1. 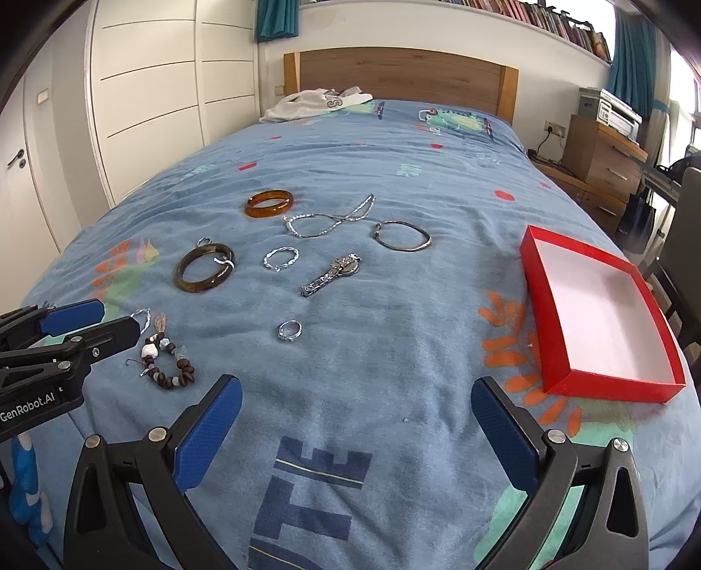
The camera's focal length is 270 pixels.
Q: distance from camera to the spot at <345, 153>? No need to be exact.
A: 578 millimetres
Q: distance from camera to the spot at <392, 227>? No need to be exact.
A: 325 millimetres
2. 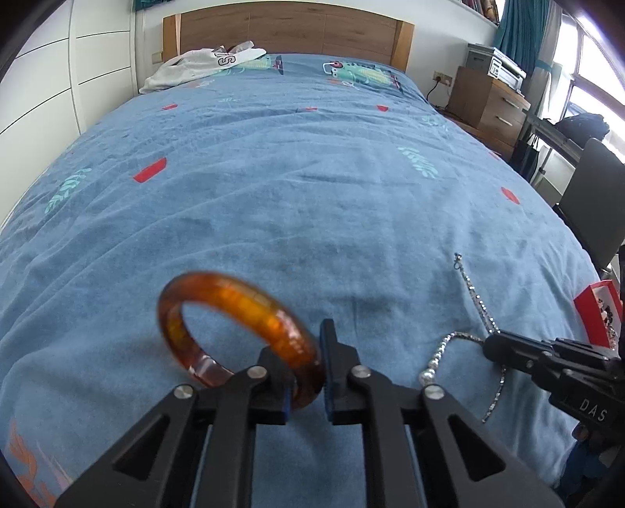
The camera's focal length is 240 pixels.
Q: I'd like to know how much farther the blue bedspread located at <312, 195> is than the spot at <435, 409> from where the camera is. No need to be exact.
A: 142 millimetres
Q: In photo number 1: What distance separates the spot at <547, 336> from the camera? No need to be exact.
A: 188 millimetres
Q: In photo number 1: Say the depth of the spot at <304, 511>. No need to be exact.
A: 124 millimetres
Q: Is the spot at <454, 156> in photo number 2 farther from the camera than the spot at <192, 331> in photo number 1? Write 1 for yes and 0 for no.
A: 1
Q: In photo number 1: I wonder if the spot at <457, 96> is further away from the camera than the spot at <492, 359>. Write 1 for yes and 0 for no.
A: 1
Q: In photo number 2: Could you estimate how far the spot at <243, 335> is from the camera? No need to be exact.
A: 120 millimetres
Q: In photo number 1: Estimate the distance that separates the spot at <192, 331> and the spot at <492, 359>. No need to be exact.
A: 263 millimetres
